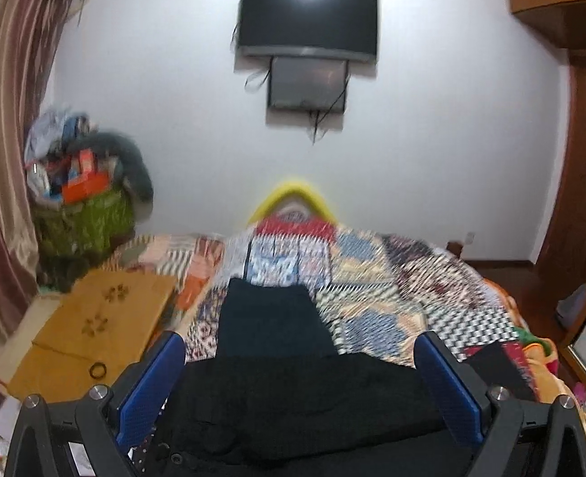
Prompt: Tell me which of the surface at <199, 208> and the surface at <464, 441> sits nearer to the lens.
Response: It's the surface at <464, 441>.

Prompt: Estimate the camera's range to the surface at <89, 161>. A rough figure will do.
Response: 1.1 m, roughly.

Prompt: How far off is the surface at <460, 172> from whoever took this picture? A rough figure will do.
Response: Around 1.5 m.

Prompt: What is the depth value of the surface at <70, 275>? A rough figure will do.
Response: That's 1.3 m.

Prompt: Let me check the distance from the surface at <199, 208> to the surface at <338, 358>. A rough figure will do.
Response: Somewhere around 1.4 m.

